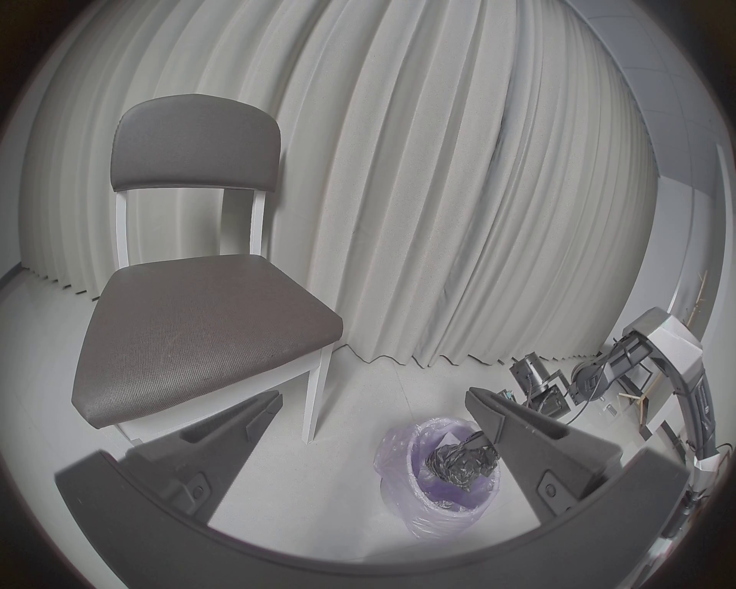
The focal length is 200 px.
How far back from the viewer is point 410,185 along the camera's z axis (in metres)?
0.584

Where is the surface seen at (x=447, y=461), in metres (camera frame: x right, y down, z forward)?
(0.148, 0.308, 0.284)

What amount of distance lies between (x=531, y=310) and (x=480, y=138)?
927 mm

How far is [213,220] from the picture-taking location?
54.3cm

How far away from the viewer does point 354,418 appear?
0.602 metres

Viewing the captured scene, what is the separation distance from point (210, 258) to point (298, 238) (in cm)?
28.6

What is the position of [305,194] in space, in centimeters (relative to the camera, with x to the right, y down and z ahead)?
(-19.1, -30.7, 55.1)

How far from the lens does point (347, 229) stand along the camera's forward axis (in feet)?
1.944

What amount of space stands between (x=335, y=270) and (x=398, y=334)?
1.327ft

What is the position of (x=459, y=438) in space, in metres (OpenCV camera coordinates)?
(0.227, 0.357, 0.399)

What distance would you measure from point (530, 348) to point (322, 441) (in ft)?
4.480

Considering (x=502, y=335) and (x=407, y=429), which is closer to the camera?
(x=407, y=429)

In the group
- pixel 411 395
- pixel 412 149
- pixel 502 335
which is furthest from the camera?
pixel 502 335

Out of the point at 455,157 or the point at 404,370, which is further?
the point at 404,370

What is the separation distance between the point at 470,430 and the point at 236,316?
547mm

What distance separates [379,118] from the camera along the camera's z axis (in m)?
0.446

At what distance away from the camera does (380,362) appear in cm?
89.2

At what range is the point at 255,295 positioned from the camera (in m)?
0.305

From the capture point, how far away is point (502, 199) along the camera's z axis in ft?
1.987

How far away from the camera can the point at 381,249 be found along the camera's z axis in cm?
70.7

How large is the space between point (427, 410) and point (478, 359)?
1.989 feet

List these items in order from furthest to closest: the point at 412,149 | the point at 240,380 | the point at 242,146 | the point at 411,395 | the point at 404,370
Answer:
the point at 404,370 → the point at 411,395 → the point at 412,149 → the point at 242,146 → the point at 240,380
